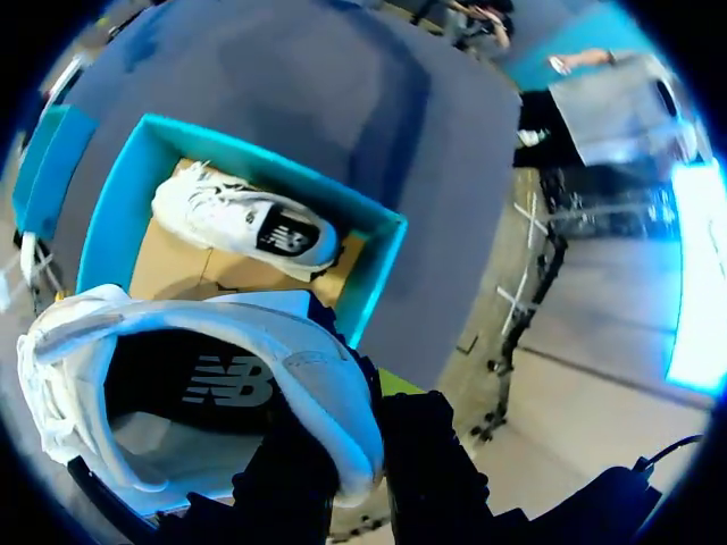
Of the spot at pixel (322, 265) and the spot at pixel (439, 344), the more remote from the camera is the spot at pixel (439, 344).
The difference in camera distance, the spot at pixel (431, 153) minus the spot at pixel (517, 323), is -40.1 in.
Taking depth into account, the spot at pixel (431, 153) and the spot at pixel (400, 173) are 3.2 in apart.
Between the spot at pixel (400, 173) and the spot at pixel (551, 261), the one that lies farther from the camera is the spot at pixel (551, 261).
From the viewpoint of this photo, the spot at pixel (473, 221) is 16.3 in away.
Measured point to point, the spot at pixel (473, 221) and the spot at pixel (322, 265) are 12.4 in apart.
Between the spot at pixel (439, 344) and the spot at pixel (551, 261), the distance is 70.7 in.
